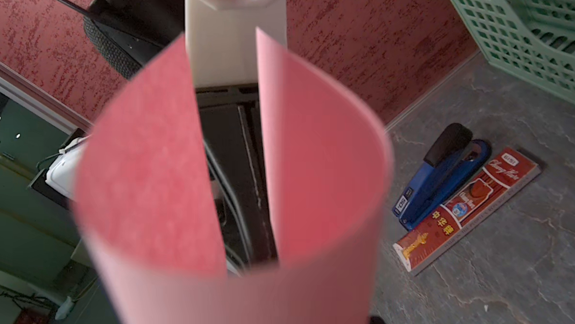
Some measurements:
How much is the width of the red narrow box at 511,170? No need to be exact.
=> approx. 43 millimeters
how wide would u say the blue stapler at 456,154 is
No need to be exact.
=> approx. 57 millimeters
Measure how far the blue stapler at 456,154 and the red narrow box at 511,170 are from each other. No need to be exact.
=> approx. 64 millimeters
